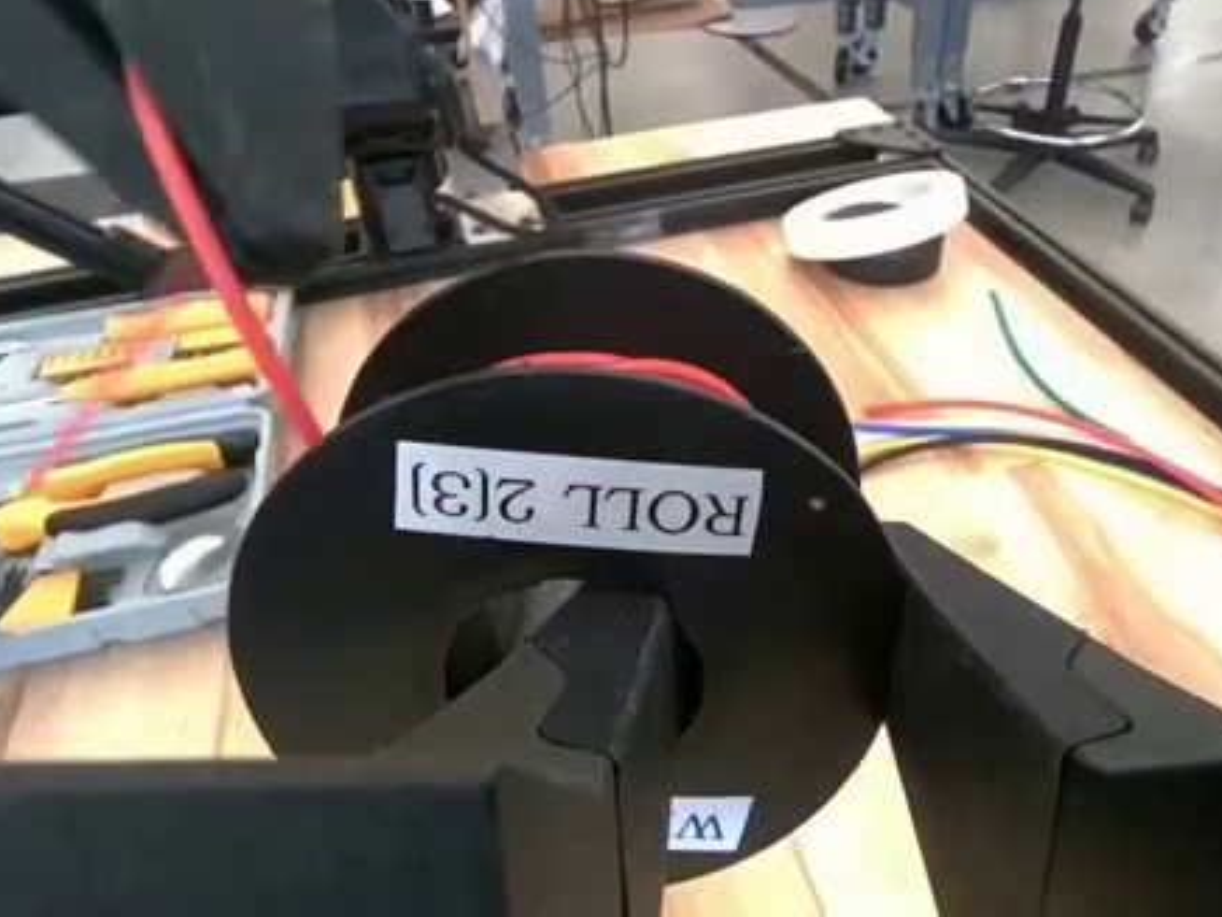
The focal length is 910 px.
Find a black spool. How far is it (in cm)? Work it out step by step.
Pixel: (556, 514)
Opposite edges: (305, 455), (890, 643)
Span in the image = √((890 - 305)² + (643 - 455)²) = 614 px
Real span ≈ 5.8 cm
Depth = focal length · real span / span in the image = 910 · 5.8 / 614 = 8.6 cm
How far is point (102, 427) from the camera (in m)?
0.44
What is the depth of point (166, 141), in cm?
9.3
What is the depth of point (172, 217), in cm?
9.6
